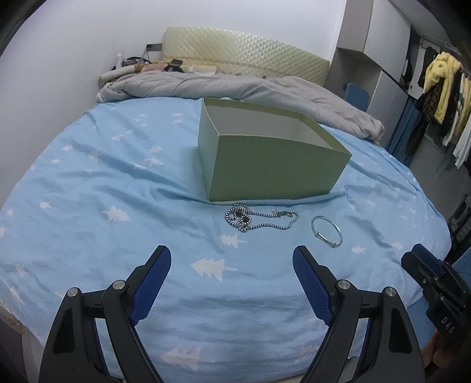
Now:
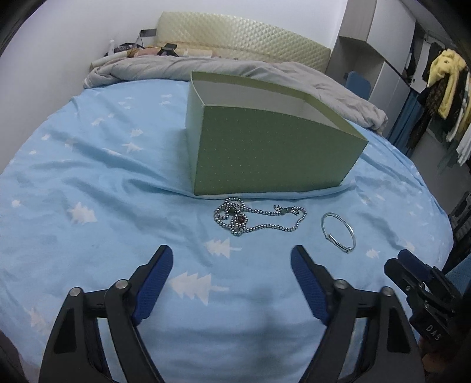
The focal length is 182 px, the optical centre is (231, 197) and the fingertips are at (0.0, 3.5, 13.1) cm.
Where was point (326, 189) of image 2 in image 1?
[316, 196]
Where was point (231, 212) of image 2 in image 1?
[238, 214]
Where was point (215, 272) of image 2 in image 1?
[227, 257]
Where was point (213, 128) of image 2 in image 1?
[225, 150]
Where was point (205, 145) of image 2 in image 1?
[219, 164]
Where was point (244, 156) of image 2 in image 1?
[248, 171]
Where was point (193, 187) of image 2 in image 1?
[208, 195]
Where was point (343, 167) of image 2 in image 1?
[332, 178]
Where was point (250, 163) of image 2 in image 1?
[252, 176]
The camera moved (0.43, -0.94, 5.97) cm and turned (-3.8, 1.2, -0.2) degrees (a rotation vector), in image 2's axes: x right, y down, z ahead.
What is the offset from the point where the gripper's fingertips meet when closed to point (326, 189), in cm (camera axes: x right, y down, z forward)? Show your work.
In image 1: (316, 196)
Lens distortion: too large to triangulate
Depth ~ 25.3 cm
Right of the camera ~ 14.5 cm
Down from the camera ~ -1.2 cm
From the fingertips = (right, down, depth) - fingertips = (14.5, -1.2, 25.3) - (0.0, 3.5, 13.1) = (14.5, -4.7, 12.2) cm
Between the fingers? no
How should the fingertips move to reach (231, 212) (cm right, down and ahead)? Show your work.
In image 1: (238, 214)
Lens distortion: small
With the camera's turn undone = (238, 214) rotated by (3.8, -1.2, 0.2) degrees = (234, 202)
Shift in y = 202 - 212 = -10 px
Pixels from centre = 202 - 197 = 5 px
Depth = (focal length * move down - pixels from centre * move ahead) / shift = (182 * (-0.94) - 5 * 5.97) / (-10) = (-171.08 - 29.85) / (-10) = -200.93 / (-10) = 20.1 cm
Right of the camera = (x - centre x) * depth / focal length = (231 - 231) * 20.1 / 182 = 0.0 cm
Down from the camera = (y - centre y) * depth / focal length = (212 - 197) * 20.1 / 182 = 1.7 cm
From the fingertips = (right, down, depth) - fingertips = (0.0, 1.7, 20.1) - (0.0, 3.5, 13.1) = (0.0, -1.8, 7.0) cm
Between the fingers? no
